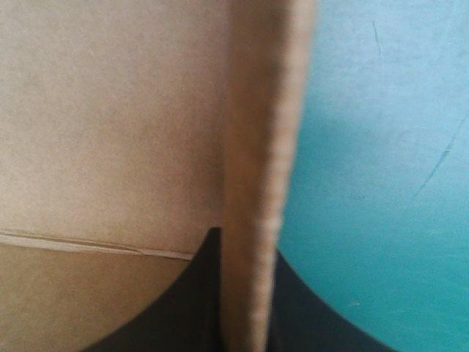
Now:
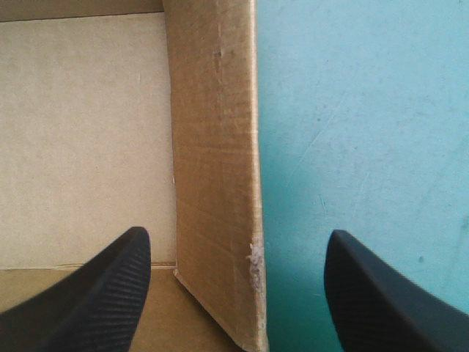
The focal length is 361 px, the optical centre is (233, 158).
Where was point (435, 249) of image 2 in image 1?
out of view
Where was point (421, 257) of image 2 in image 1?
out of view
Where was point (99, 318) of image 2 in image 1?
on the gripper
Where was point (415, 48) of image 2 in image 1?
out of view
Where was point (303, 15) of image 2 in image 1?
out of view
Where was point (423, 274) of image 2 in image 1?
out of view
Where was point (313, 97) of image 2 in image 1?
out of view
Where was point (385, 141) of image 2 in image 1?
out of view
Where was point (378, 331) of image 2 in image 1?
on the gripper
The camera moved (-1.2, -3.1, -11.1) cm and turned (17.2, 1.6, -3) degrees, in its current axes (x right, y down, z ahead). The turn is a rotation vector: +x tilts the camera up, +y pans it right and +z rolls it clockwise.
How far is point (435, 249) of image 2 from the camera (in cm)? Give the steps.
Same point in image 1: out of view, so can't triangulate
Depth ~ 24.8 cm
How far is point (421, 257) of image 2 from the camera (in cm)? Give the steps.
Same point in image 1: out of view, so can't triangulate
Depth ~ 24.9 cm
